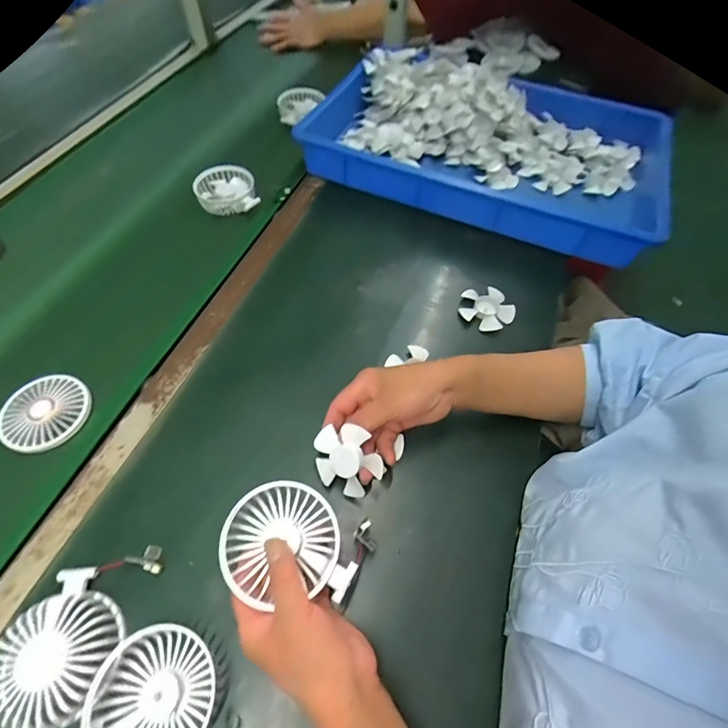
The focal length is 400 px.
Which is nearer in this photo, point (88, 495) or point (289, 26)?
point (88, 495)

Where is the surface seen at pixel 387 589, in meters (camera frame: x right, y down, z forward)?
(0.021, 0.201, 0.355)

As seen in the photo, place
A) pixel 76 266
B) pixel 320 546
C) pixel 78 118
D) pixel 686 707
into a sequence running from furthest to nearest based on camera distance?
1. pixel 78 118
2. pixel 76 266
3. pixel 320 546
4. pixel 686 707

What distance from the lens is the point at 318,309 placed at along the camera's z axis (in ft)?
1.718

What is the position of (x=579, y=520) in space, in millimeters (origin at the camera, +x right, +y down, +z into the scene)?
(162, 117, 299)

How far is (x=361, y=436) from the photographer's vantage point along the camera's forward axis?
37.5 centimetres

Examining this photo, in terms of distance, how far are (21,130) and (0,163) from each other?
0.082 metres

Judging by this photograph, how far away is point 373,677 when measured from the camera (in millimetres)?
280

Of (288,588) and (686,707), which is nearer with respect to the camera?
(686,707)

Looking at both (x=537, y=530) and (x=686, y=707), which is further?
(x=537, y=530)

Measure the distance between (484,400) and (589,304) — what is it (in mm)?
1128

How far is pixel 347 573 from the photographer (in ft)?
1.029

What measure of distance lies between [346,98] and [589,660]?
0.895 m

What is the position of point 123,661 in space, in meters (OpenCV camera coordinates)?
(-0.192, 0.238, 0.320)

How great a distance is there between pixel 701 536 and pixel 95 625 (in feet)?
1.425

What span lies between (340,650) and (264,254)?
1.582 feet

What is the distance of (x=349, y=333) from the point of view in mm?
526

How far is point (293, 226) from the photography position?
0.607m

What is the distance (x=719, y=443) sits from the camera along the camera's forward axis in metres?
0.254

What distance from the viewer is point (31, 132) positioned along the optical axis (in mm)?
716

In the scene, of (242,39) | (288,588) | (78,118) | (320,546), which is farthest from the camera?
(242,39)

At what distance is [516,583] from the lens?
335 millimetres

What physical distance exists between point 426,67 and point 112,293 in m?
0.711
